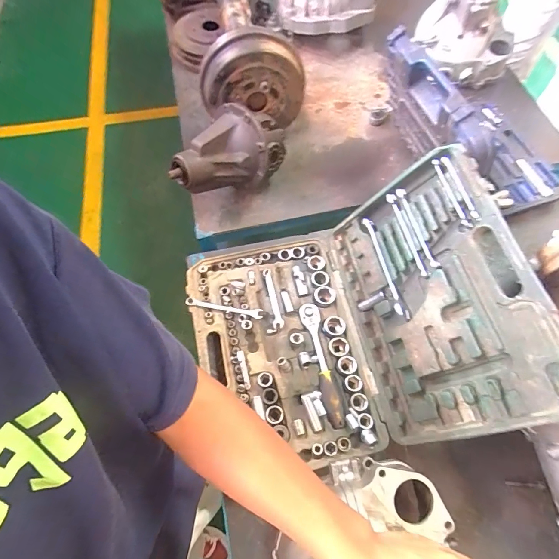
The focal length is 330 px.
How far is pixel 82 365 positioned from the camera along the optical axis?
237mm

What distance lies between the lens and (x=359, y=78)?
3.666 feet

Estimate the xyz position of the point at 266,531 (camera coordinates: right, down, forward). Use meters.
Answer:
(-0.022, 0.451, 0.578)

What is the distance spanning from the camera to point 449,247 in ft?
1.95

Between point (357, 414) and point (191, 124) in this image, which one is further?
point (191, 124)

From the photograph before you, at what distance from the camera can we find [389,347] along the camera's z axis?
2.157 ft

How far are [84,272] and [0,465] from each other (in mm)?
132

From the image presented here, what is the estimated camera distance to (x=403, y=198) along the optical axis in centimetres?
66.0

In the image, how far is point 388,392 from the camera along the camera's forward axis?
0.63 meters

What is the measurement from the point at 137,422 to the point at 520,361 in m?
0.52

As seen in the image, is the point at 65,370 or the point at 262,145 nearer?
the point at 65,370

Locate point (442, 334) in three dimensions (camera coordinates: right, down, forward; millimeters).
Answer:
(282, 96, 562)

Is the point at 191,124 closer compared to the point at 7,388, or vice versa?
the point at 7,388

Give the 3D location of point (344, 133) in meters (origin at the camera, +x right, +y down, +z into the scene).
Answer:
(0.192, -0.423, 0.990)

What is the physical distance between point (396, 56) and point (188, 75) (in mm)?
730

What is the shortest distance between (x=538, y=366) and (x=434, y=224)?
0.28 metres

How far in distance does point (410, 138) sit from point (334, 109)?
1.018 feet

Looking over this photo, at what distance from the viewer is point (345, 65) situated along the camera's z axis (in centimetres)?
114.1

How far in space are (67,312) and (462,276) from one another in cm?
55.2

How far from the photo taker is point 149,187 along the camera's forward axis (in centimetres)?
218.4

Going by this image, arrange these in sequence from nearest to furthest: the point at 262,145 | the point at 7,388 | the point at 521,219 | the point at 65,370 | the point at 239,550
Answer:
1. the point at 7,388
2. the point at 65,370
3. the point at 239,550
4. the point at 262,145
5. the point at 521,219

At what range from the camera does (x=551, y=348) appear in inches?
17.58

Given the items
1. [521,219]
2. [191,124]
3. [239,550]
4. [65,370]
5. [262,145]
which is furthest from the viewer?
[191,124]
